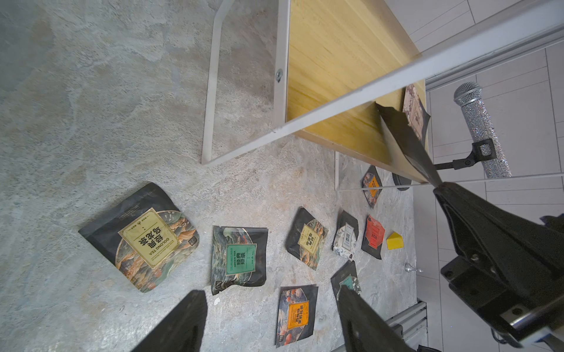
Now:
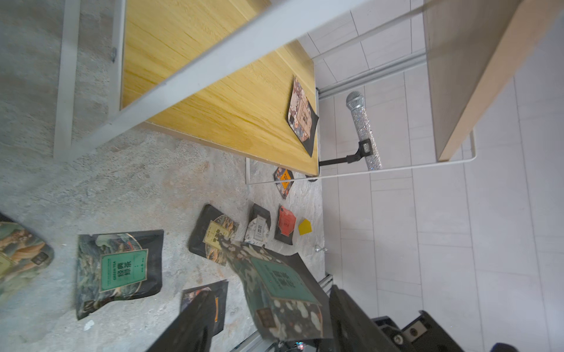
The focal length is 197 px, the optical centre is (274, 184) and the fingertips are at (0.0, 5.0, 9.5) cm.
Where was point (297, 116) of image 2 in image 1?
[410, 116]
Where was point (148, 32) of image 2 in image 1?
[300, 52]
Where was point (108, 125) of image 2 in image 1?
[272, 133]
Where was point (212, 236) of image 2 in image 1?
[305, 239]
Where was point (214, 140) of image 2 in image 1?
[343, 144]
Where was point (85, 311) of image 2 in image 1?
[216, 289]
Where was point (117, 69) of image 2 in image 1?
[282, 87]
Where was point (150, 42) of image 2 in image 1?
[302, 59]
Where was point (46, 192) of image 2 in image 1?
[196, 190]
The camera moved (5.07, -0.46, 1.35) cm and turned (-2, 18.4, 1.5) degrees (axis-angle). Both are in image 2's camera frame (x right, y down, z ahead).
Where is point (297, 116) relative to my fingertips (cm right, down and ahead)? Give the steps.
In image 1: (410, 116)
Lens distortion: small
Corrected for the turn = (410, 116) rotated by (2, -18.4, -1.5) degrees = (331, 116)
Parallax in x = 331 - 297 = 34 px
Pixels from centre = 331 - 274 = 57 px
Depth = (focal length × move right - pixels from centre × move ahead) / parallax = (197 × 5.07 - 57 × 1.35) / 34 = (998.79 - 76.95) / 34 = 921.84 / 34 = 27.1 cm
Right of the camera ≈ 3.2 cm
Down from the camera ≈ -8.8 cm
Offset = (right, down, depth) - fingertips = (3.2, -8.8, 27.1) - (0.0, 5.0, 9.5) = (3.2, -13.8, 17.6) cm
Between the fingers? no
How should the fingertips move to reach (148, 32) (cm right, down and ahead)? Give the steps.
In image 1: (300, 52)
Lens distortion: small
Corrected for the turn = (300, 52) rotated by (2, -18.4, -1.5) degrees = (232, 40)
Parallax in x = 232 - 148 = 84 px
Pixels from centre = 232 - 274 = -42 px
Depth = (focal length × move right - pixels from centre × move ahead) / parallax = (197 × 5.07 - (-42) × 1.35) / 84 = (998.79 - (-56.7)) / 84 = 1055.49 / 84 = 12.6 cm
Right of the camera ≈ -8.1 cm
Down from the camera ≈ -9.2 cm
Offset = (right, down, depth) - fingertips = (-8.1, -9.2, 12.6) - (0.0, 5.0, 9.5) = (-8.1, -14.2, 3.1) cm
Between the fingers? no
